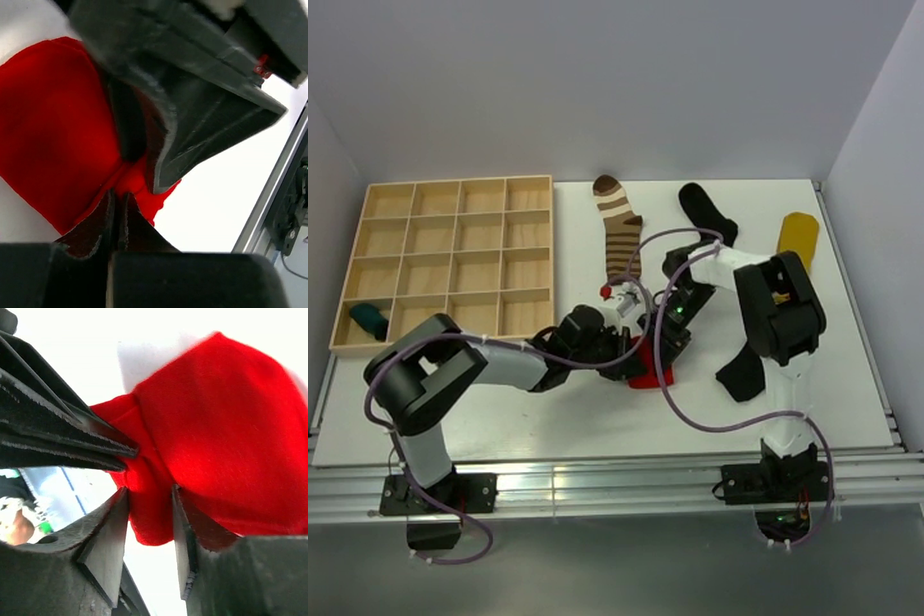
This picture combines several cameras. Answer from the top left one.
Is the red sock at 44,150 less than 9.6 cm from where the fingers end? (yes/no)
yes

